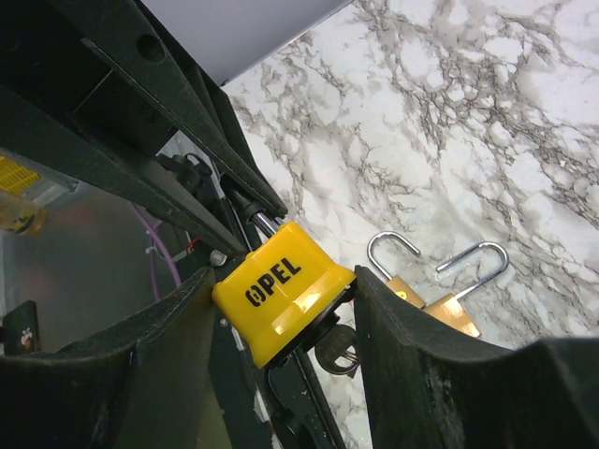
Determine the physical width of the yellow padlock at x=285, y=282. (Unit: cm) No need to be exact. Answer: about 4 cm
